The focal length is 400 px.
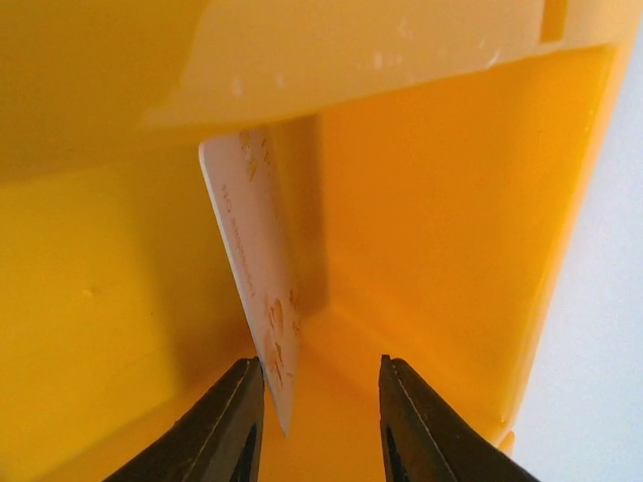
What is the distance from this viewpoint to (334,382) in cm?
12.2

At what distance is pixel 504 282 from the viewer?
0.10m

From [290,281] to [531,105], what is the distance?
0.271 feet

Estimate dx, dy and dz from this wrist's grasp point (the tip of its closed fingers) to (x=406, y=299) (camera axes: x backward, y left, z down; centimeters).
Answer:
(-2.6, -2.6, -1.5)

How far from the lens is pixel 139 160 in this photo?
9.5 centimetres

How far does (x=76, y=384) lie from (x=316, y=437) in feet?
0.21

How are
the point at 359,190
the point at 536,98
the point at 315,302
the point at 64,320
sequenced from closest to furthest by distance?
the point at 536,98 → the point at 64,320 → the point at 359,190 → the point at 315,302

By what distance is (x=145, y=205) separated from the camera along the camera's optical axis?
0.327ft

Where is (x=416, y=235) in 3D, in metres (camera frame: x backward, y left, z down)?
(-0.109, -0.027, -0.001)

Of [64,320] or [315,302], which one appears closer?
[64,320]

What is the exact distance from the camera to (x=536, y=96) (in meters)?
0.07

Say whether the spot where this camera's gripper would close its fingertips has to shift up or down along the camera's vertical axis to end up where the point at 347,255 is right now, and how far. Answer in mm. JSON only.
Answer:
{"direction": "up", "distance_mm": 28}

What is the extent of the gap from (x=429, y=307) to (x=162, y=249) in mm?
77

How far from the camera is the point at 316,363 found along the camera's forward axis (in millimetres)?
129

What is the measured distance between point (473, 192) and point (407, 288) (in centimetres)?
3.9

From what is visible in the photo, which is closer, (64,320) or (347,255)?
(64,320)

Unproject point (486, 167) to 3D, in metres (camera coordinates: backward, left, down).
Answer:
(-0.087, -0.037, -0.016)

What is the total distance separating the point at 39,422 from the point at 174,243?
5.6 centimetres

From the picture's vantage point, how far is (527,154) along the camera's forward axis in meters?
0.08

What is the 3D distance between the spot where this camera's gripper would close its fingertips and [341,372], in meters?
0.03

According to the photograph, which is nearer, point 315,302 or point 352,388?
point 352,388

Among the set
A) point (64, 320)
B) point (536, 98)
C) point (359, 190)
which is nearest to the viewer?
point (536, 98)

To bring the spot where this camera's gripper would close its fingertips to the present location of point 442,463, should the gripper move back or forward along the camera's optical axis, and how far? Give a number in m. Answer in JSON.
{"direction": "back", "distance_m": 0.043}

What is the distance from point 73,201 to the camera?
0.09 metres

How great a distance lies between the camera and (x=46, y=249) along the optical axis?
0.09 metres

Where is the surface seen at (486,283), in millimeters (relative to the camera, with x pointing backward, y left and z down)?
(-99, -42, 11)
